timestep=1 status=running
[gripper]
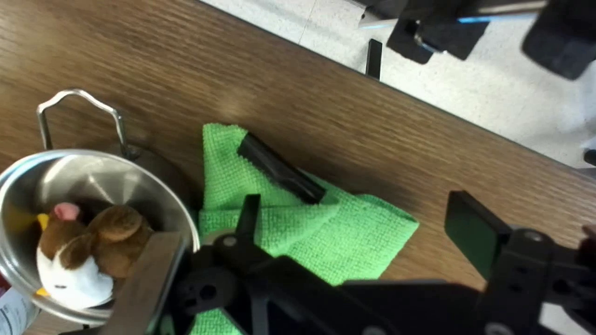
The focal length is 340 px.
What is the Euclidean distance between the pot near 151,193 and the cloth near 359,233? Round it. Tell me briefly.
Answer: Looks like 11 centimetres.
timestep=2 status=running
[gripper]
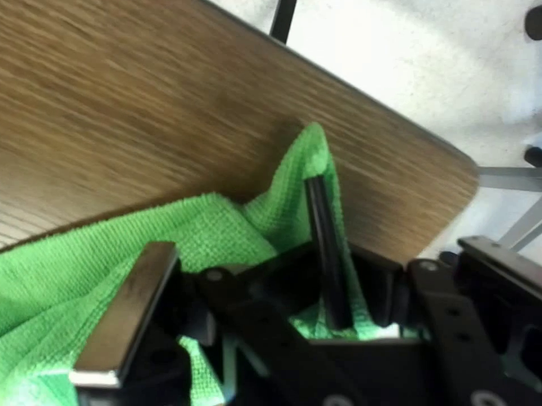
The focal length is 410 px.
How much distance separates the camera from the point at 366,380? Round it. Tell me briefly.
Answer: Depth: 9 centimetres.
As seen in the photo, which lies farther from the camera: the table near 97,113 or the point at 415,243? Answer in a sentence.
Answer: The point at 415,243, it's more distant.
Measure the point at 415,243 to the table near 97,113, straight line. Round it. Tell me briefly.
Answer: About 14 centimetres.
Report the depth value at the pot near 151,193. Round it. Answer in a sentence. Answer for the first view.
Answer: The camera is 18 centimetres from the pot near 151,193.
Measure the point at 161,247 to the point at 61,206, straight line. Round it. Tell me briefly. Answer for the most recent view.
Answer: Roughly 6 centimetres in a straight line.
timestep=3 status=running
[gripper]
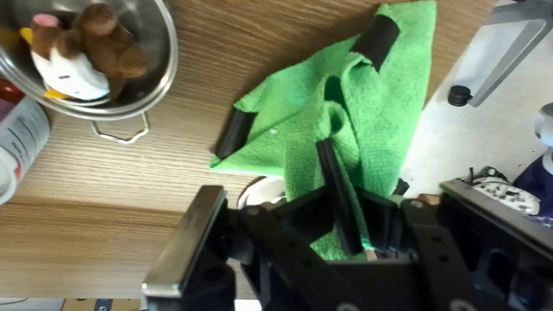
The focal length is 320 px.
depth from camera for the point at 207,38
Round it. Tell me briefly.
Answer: About 21 centimetres.
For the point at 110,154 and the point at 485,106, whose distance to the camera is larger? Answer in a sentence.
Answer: The point at 485,106 is deeper.
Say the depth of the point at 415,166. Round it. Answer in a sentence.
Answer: That's 131 centimetres.
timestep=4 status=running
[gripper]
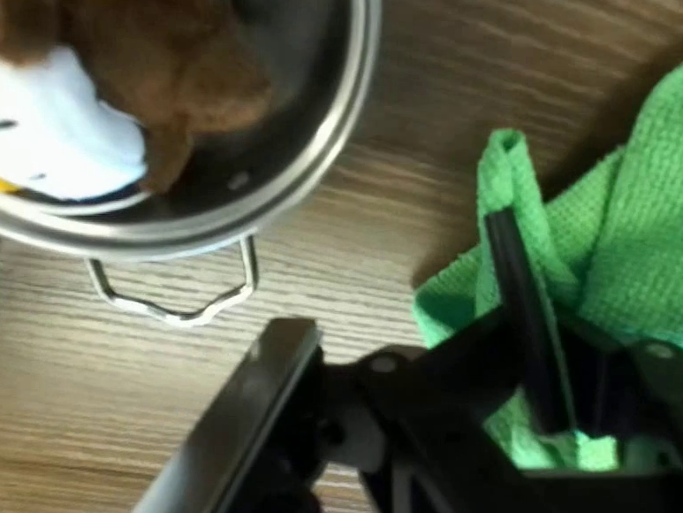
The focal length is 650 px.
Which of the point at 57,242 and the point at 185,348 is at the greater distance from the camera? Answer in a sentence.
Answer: That's the point at 185,348.
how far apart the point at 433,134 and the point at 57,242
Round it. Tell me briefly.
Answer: Around 8 centimetres, point to point.
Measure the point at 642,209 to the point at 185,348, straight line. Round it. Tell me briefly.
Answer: Just about 13 centimetres.
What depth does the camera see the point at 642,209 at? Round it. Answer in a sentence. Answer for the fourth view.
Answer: The depth is 14 centimetres.
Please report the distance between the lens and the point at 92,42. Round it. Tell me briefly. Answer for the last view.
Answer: 11 centimetres from the camera.
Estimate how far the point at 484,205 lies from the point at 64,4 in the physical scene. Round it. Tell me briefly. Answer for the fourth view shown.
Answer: About 9 centimetres.
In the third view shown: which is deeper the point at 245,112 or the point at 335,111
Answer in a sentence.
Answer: The point at 245,112 is deeper.
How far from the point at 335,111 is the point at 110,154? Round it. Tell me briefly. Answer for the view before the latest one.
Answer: Just about 19 centimetres.
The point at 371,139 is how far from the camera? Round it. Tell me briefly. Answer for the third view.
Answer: 16 centimetres, roughly.
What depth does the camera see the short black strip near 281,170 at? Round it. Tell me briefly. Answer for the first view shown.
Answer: Estimated at 17 centimetres.
